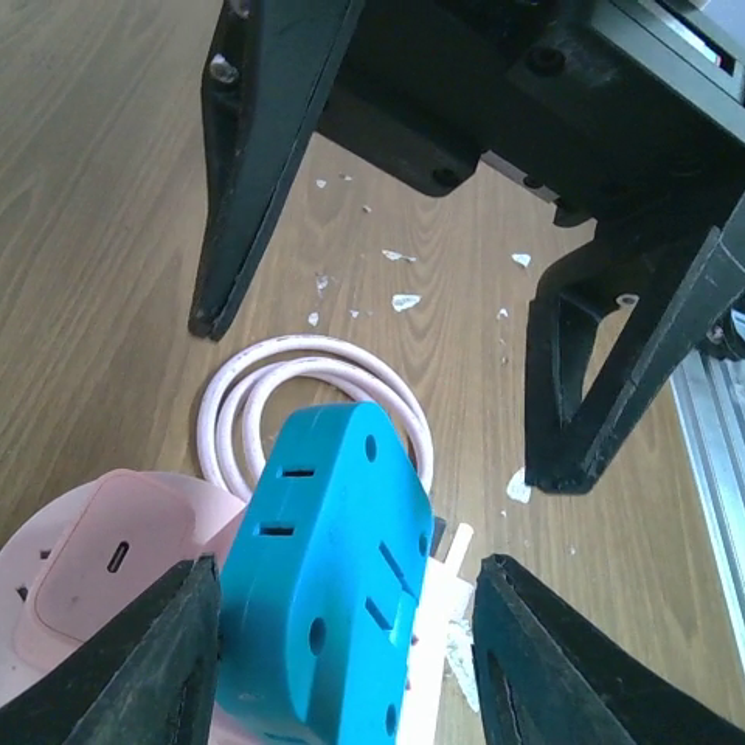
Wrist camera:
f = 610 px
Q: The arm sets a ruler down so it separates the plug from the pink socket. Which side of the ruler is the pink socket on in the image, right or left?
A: left
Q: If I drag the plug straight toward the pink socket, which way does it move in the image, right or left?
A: left
